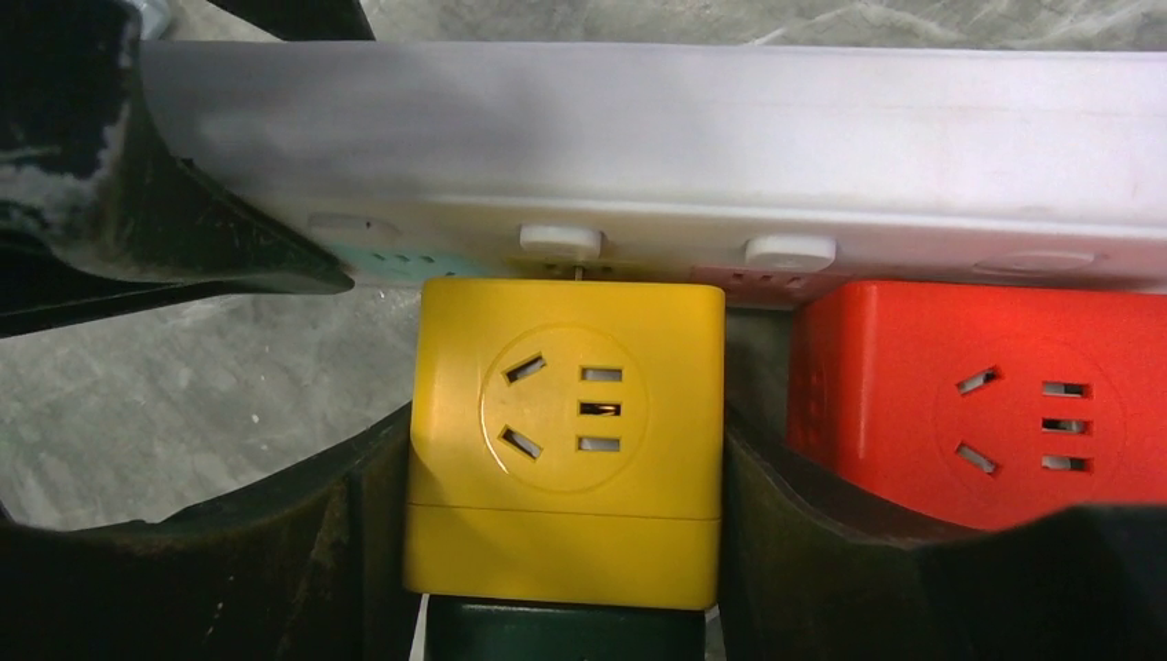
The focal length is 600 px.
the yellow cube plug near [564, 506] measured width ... 2.3 inches
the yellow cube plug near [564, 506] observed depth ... 4.2 inches
